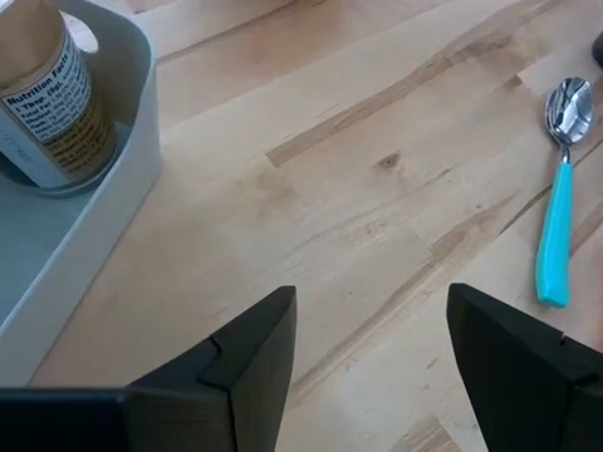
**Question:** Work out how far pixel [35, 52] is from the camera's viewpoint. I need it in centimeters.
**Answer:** 14.6 cm

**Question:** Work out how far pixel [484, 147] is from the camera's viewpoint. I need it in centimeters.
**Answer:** 28.8 cm

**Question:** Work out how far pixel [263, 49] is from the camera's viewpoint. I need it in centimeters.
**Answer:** 28.8 cm

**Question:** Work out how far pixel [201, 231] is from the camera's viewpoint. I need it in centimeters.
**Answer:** 23.2 cm

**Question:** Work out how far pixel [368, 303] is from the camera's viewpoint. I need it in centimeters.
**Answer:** 23.1 cm

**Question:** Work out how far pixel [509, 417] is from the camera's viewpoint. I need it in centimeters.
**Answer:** 7.2 cm

